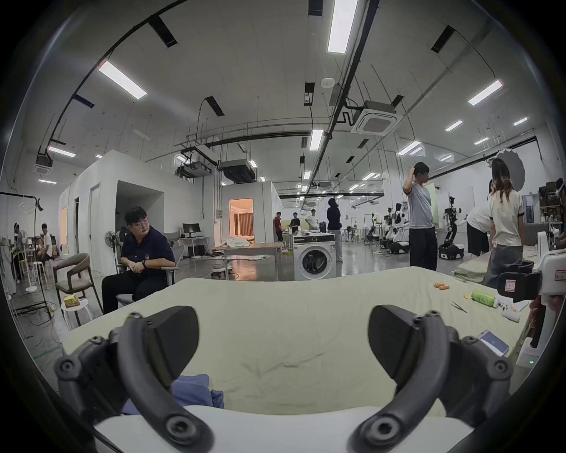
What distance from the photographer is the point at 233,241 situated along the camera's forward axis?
234.5 centimetres

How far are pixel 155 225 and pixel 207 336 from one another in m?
5.802

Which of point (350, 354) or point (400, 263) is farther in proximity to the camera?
point (400, 263)

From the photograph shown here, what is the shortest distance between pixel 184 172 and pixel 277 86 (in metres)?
4.687

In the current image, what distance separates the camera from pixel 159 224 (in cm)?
460.1

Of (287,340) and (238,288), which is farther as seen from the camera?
(238,288)

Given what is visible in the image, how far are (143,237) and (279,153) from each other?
869.8cm

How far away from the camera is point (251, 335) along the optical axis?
1.737ft

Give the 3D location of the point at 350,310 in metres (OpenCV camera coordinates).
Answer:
(0.310, 0.384, 0.671)

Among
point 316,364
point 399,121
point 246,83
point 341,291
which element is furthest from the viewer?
point 246,83

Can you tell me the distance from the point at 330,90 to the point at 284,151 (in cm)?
474.2

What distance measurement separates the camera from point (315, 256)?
7.685 feet

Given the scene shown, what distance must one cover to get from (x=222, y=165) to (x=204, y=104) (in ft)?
8.074

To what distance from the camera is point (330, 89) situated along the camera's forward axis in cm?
410.0

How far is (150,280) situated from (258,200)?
636.8 cm

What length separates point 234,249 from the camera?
2.219 meters

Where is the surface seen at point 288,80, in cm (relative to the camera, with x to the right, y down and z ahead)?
(14.0, -441.1, 374.9)

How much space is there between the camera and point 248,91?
4.126 meters

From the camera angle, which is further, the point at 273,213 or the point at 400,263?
the point at 273,213

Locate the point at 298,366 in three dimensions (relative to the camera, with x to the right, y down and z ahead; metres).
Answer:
(0.042, 0.396, 0.365)

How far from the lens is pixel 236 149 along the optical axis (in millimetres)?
7664

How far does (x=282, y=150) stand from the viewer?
837.0 centimetres

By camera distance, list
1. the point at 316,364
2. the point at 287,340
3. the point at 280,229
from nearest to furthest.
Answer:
the point at 316,364, the point at 287,340, the point at 280,229
